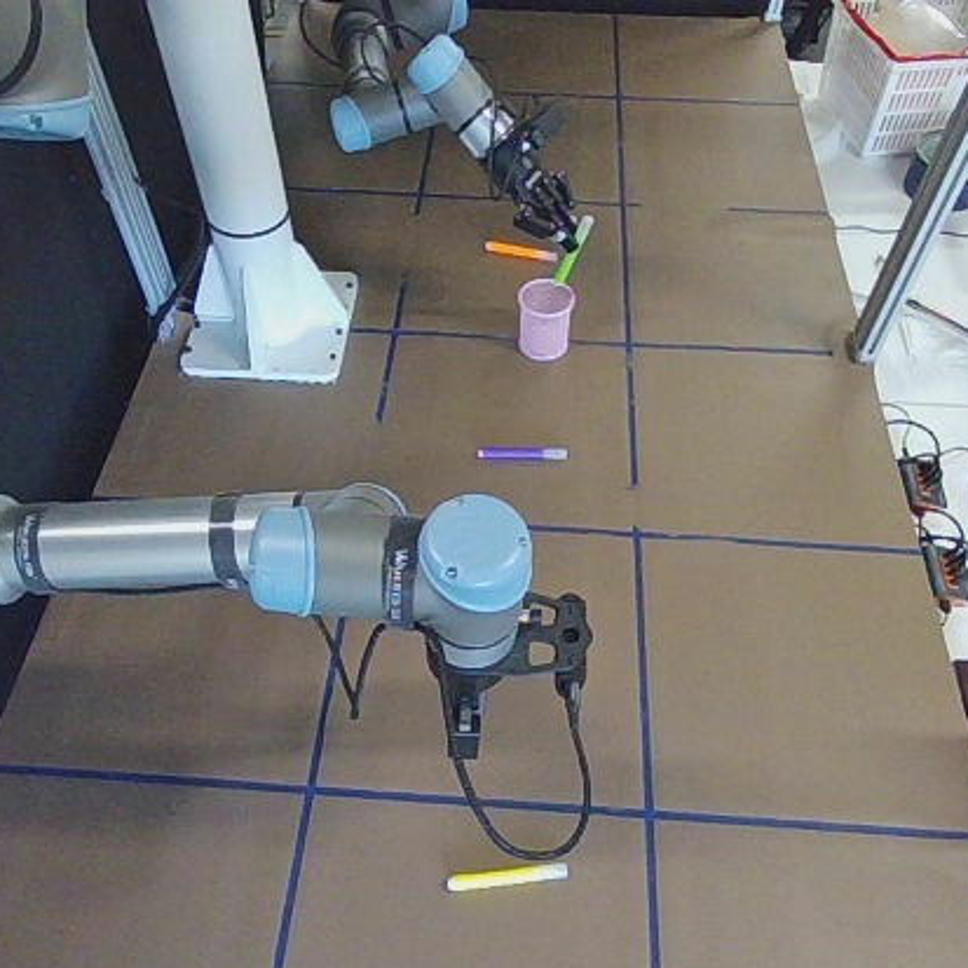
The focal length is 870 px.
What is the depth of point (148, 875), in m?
0.967
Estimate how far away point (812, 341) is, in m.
1.470
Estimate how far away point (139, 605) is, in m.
1.165
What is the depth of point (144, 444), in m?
1.336
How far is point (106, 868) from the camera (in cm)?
97.1
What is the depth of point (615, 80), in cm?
196.6
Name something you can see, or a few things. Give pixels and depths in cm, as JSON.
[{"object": "purple highlighter pen", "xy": [484, 453], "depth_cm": 132.0}, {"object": "blue saucepan", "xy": [929, 148], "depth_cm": 120.6}, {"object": "white plastic basket red rim", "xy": [896, 73], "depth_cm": 180.7}]
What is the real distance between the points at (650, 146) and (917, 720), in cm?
130.3
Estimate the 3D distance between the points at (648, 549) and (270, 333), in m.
0.707
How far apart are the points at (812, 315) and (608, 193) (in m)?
0.482
